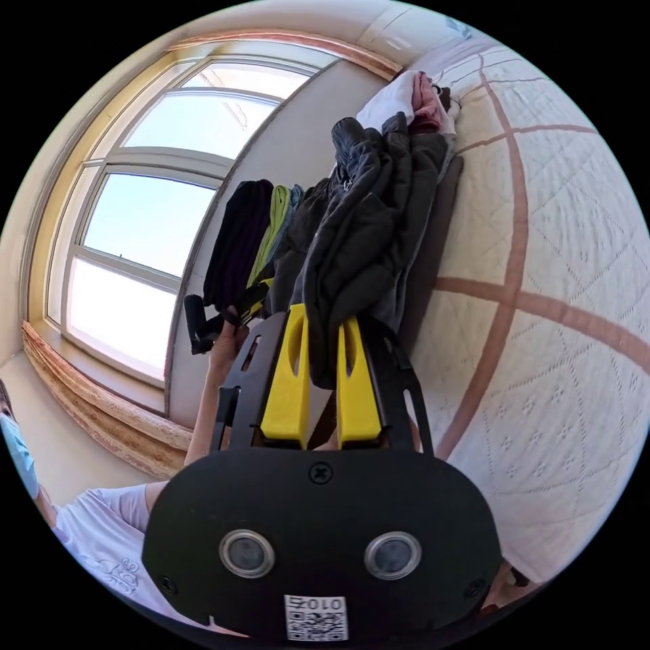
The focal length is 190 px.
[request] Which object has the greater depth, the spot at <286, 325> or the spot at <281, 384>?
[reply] The spot at <286, 325> is deeper.
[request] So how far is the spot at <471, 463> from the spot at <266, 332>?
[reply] Estimated: 13.2 cm.
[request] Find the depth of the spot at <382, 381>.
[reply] Around 7.6 cm.
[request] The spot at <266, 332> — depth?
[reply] Maybe 9.7 cm.
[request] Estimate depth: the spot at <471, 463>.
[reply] That's 6.7 cm.
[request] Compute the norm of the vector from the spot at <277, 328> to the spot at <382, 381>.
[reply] About 5.9 cm apart.
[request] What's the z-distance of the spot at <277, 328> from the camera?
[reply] That's 9.9 cm.
